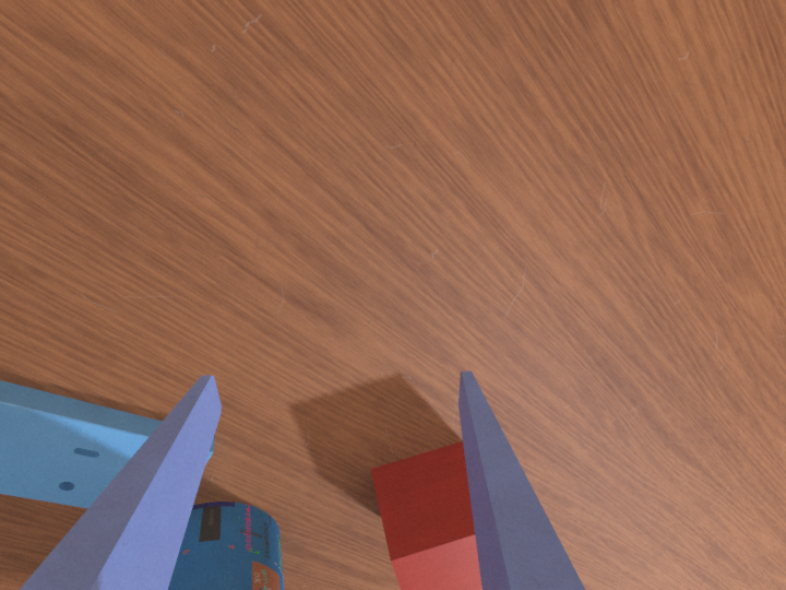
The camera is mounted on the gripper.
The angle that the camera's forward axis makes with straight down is 35°.
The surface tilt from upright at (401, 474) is 0°.
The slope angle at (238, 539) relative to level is 88°.
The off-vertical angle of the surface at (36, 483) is 90°.
